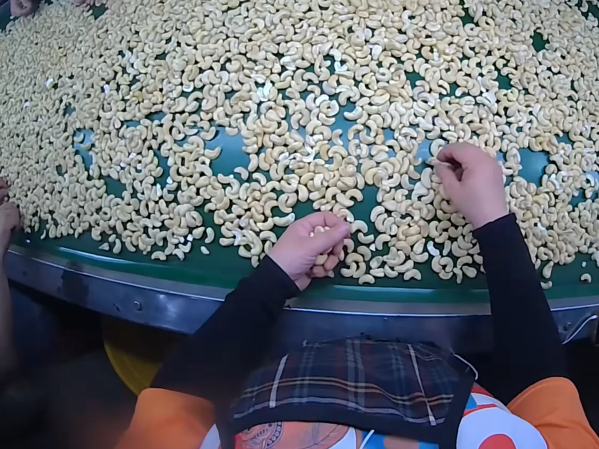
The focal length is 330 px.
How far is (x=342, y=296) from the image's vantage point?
44.6cm

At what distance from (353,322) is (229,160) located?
0.917 feet

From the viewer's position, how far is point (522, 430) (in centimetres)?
16.4

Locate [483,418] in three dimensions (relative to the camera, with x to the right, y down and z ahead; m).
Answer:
(0.129, 0.147, 0.182)

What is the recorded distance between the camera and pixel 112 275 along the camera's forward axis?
17.97 inches

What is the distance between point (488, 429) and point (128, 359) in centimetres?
107.1

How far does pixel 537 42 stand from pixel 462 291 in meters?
0.453

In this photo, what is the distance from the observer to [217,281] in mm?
449

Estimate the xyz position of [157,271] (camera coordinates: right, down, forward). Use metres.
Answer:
(-0.216, 0.072, 0.457)

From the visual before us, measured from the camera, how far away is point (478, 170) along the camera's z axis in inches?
12.95

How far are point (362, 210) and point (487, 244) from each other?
17.0 cm

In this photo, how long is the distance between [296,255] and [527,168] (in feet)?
1.217

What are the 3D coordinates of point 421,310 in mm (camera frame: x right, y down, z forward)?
(170, 124, 431)

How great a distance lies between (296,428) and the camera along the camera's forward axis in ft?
0.632

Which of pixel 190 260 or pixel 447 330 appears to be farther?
pixel 190 260

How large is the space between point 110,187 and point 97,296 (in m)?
0.179

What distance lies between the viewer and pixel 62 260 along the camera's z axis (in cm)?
48.1

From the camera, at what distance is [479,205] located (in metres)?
0.332

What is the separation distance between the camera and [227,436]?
0.644 ft
